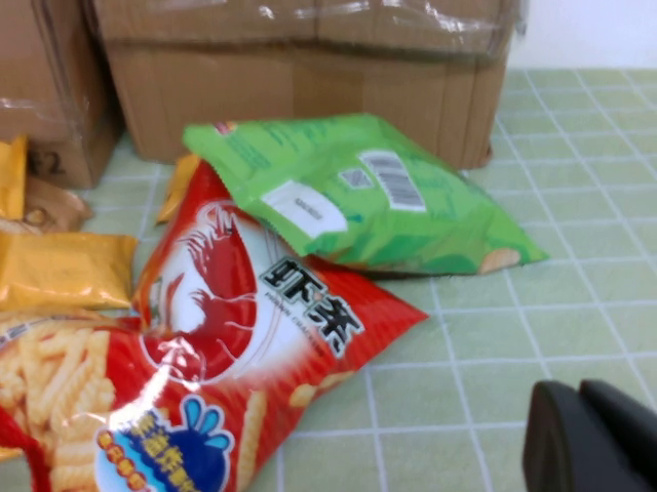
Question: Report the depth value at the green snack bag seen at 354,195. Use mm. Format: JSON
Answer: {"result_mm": 307}

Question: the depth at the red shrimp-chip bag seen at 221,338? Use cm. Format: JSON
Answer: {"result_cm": 27.6}

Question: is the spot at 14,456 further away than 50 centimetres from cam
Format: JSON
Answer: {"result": false}

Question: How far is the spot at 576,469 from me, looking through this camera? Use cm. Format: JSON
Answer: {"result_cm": 8.6}

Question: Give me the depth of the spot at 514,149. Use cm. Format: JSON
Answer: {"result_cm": 53.3}

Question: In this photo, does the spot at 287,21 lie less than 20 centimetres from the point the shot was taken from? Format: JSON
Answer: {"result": false}

